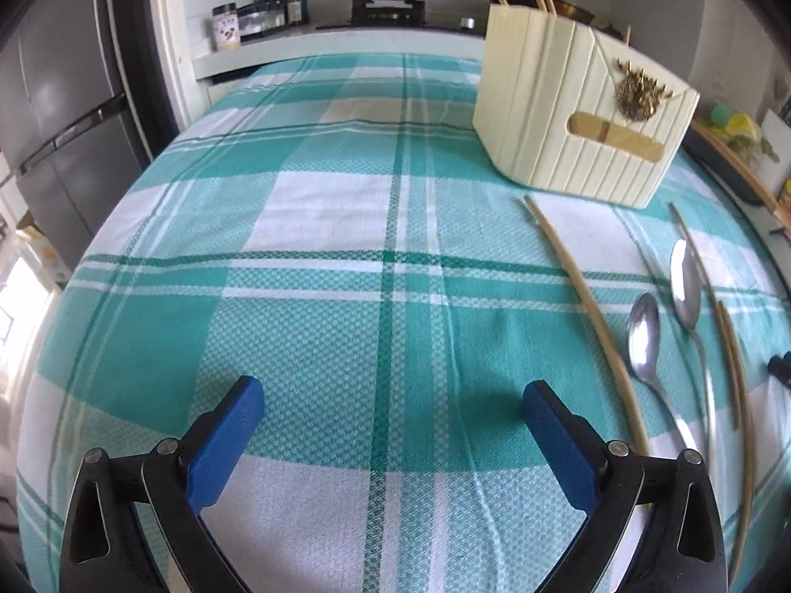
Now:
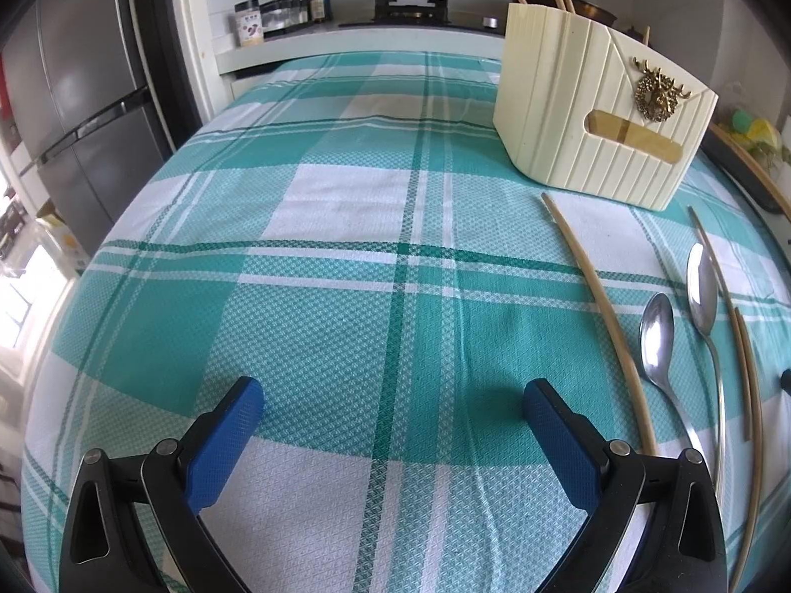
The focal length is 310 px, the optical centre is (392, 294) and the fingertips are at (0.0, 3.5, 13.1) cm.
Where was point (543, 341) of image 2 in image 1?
[532, 344]
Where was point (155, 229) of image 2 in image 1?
[135, 242]
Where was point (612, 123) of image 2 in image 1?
[593, 124]
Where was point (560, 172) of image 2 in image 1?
[542, 173]
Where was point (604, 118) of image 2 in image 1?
[585, 119]
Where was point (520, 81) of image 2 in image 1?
[502, 83]
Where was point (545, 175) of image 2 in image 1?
[527, 176]
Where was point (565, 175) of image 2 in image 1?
[547, 176]
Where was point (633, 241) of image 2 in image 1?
[615, 240]
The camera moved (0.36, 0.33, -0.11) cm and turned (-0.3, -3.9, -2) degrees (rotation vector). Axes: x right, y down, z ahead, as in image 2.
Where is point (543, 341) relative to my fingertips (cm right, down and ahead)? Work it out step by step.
Match in image 1: (532, 344)
Lens distortion: too large to triangulate
Depth ≈ 12.2 cm
Right of the camera ≈ 6.6 cm
Down from the camera ≈ 2.1 cm
From the fingertips = (right, down, depth) - fingertips = (6.6, 2.1, 12.2) - (0.0, 3.5, 13.1) = (6.6, -1.4, -0.9) cm
Between the fingers? no
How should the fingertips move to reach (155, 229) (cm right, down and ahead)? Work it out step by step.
Match in image 1: (135, 242)
Lens distortion: too large to triangulate
Depth ≈ 17.0 cm
Right of the camera ≈ -16.9 cm
Down from the camera ≈ -4.7 cm
From the fingertips = (right, down, depth) - fingertips = (-16.9, -4.7, 17.0) - (0.0, 3.5, 13.1) = (-16.9, -8.2, 3.9) cm
Between the fingers? no
